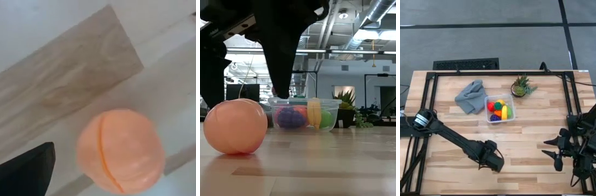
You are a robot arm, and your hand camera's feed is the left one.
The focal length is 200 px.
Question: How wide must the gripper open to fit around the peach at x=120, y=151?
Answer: Somewhere near 5 cm.

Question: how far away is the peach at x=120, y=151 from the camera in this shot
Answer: 11 cm or so.

